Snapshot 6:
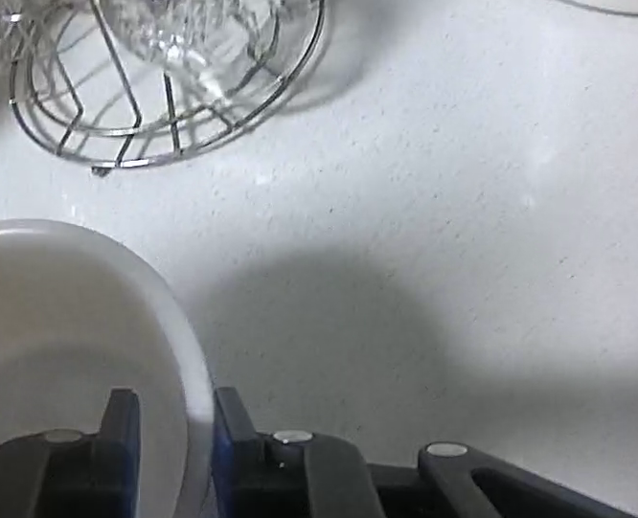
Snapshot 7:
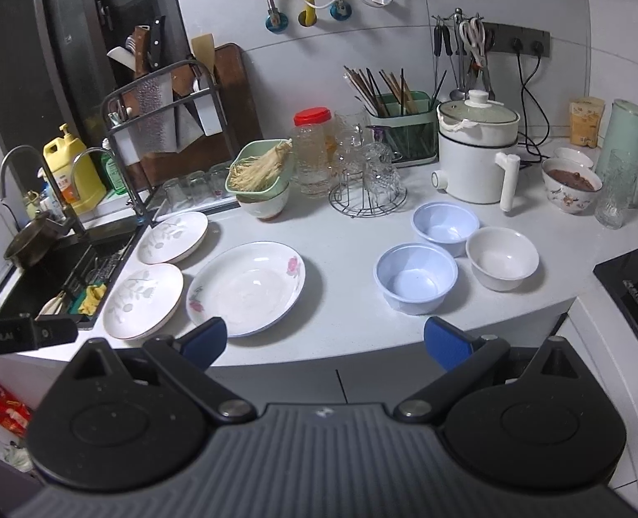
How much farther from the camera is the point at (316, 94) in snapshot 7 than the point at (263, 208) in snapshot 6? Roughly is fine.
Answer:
41 cm
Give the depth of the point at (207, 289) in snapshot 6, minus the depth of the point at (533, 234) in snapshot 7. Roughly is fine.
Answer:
-20 cm
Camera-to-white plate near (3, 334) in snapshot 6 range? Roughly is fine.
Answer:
17 cm
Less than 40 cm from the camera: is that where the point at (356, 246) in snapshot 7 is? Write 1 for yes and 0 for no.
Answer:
0
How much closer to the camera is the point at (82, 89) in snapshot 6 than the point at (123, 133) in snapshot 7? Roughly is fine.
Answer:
23 cm
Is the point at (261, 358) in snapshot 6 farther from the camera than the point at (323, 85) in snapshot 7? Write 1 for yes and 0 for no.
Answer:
0
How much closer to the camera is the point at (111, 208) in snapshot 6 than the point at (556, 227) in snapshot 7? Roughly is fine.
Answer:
17 cm
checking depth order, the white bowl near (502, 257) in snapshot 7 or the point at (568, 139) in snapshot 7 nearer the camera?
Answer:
The white bowl near (502, 257) in snapshot 7
